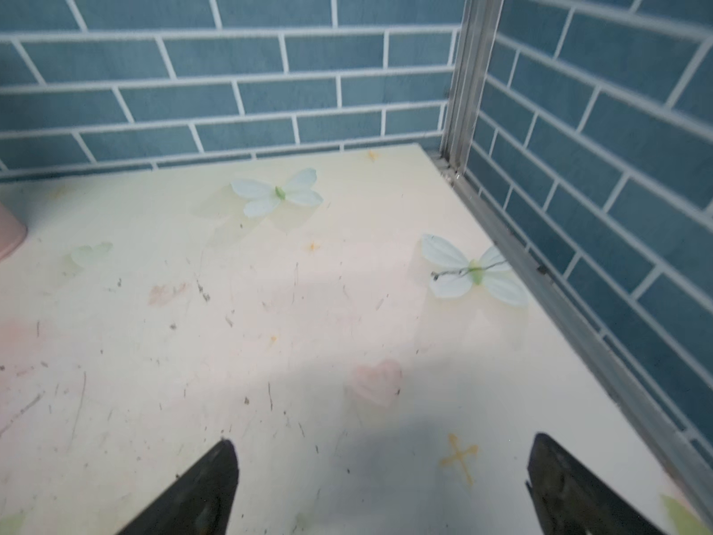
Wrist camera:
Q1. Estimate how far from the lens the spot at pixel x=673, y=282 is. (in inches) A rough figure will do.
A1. 8 inches.

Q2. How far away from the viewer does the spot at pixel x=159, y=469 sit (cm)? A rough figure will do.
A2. 18 centimetres.

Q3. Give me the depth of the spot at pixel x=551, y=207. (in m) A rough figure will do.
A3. 0.32 metres.

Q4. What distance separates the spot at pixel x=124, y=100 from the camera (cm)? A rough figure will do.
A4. 38 centimetres.

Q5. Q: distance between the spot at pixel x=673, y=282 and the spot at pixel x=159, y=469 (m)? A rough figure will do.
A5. 0.37 metres.

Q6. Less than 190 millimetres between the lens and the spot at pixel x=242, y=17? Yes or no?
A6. No.

